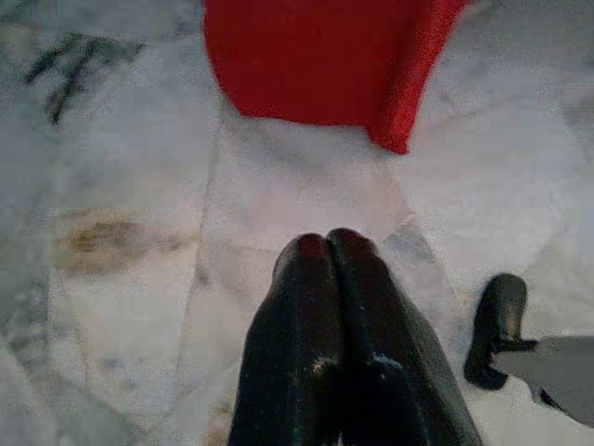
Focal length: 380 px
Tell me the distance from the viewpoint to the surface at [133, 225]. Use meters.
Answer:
0.636 meters
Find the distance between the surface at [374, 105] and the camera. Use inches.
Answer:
21.0 inches
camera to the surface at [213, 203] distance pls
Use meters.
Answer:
0.631 meters
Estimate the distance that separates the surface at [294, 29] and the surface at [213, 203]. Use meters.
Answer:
0.304 meters
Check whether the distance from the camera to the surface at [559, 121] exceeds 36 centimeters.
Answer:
yes
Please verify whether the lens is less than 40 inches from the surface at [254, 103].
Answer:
yes
